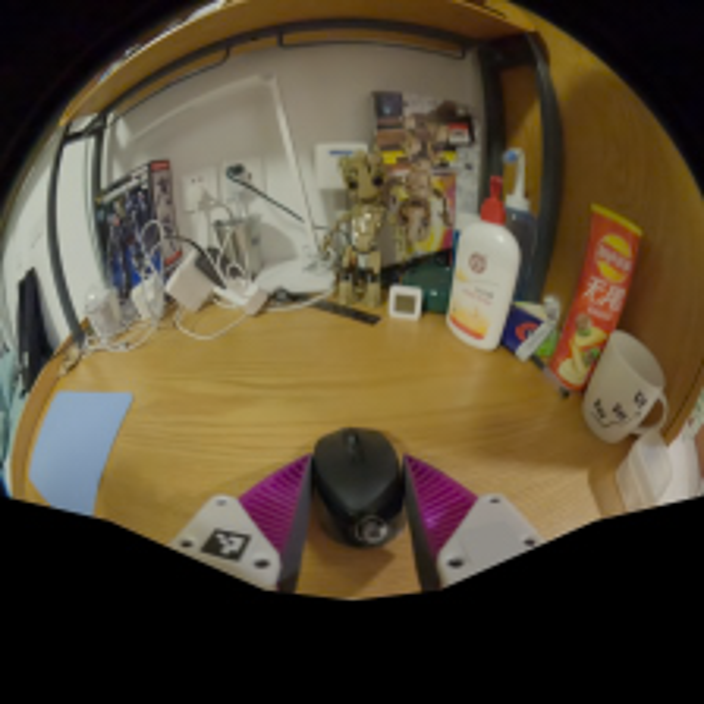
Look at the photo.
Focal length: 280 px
**Between the spot at pixel (249, 435) and the spot at pixel (564, 284), which is nearer the lens? Answer in a sentence.**
Of the spot at pixel (564, 284) and the spot at pixel (249, 435), the camera is closer to the spot at pixel (249, 435).

**Where along the depth axis is the spot at pixel (388, 435), counting from the camera? Answer in a sentence.**
The spot at pixel (388, 435) has a depth from the camera of 227 mm.

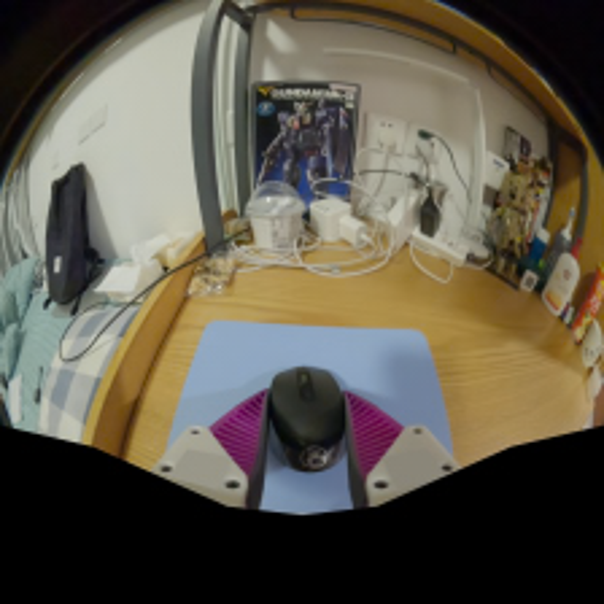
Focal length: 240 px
**Between the spot at pixel (421, 481) and the spot at pixel (405, 346), which is nearer the lens? Answer in a sentence.**
Of the spot at pixel (405, 346) and the spot at pixel (421, 481), the camera is closer to the spot at pixel (421, 481).

**Where along the depth axis is the spot at pixel (149, 235), counting from the camera? Answer in a sentence.**
The spot at pixel (149, 235) has a depth from the camera of 592 mm.

